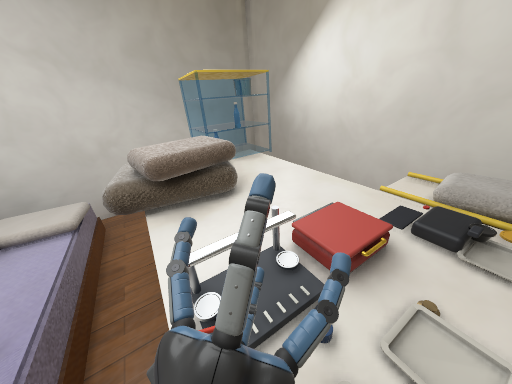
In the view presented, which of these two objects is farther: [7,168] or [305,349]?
[7,168]

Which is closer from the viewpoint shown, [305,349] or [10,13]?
[305,349]

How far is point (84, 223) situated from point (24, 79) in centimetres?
145.9

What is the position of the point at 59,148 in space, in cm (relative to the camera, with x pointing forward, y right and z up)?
(208.9, -211.8, 46.9)

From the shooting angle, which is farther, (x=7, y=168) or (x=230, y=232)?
(x=7, y=168)

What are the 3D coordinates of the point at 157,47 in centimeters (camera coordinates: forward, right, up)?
(224.2, -113.9, 167.1)

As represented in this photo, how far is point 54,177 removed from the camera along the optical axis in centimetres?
214.5

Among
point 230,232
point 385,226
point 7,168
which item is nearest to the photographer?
point 385,226

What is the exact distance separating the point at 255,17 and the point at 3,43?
98.71 inches

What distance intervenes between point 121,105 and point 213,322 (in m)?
2.649

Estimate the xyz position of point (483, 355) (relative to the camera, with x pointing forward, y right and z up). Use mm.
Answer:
(382, 448, -322)

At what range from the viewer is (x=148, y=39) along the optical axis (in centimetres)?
217.7

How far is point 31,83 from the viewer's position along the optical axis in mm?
1840

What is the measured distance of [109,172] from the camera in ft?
7.864

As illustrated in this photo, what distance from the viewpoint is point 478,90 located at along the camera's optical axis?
1.118 m

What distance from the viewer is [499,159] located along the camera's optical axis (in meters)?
1.126

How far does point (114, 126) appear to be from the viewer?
227.4 cm

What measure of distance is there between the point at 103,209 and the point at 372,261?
299.4 cm

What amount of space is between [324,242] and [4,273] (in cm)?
192.6

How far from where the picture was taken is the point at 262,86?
275.4 centimetres

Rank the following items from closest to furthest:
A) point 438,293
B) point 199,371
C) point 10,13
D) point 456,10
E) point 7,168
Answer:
point 199,371
point 438,293
point 456,10
point 10,13
point 7,168

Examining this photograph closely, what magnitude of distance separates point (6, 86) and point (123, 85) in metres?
0.918

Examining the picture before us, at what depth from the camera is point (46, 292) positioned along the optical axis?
1062mm
